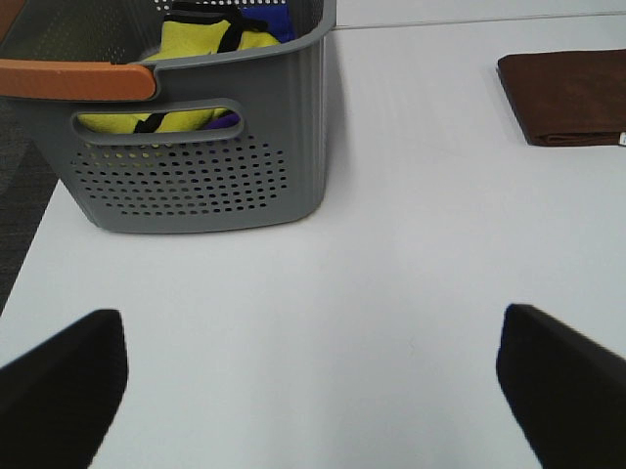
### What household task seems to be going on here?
Possibly sorting or folding laundry

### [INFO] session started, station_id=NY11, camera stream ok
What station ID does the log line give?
NY11

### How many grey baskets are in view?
Just one

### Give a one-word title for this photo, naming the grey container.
Basket

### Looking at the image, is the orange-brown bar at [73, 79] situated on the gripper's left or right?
Left

